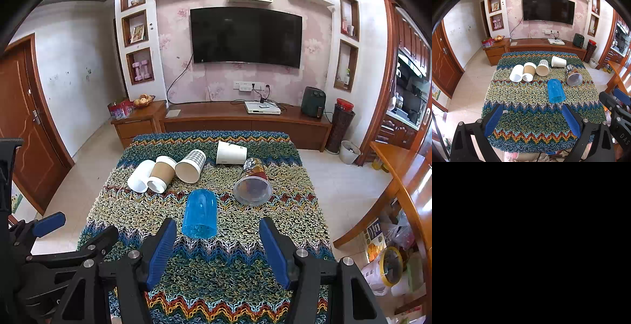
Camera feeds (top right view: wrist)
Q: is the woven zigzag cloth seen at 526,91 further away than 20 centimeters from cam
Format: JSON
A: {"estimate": true}
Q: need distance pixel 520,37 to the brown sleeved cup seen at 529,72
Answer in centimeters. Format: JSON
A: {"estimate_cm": 147.0}
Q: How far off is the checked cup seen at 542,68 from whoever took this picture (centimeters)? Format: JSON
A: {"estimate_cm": 39.1}
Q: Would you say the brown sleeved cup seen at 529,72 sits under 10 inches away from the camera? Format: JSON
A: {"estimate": false}
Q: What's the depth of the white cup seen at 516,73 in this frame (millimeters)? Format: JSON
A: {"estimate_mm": 382}
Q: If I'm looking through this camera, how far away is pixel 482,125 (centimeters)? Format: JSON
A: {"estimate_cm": 5.9}
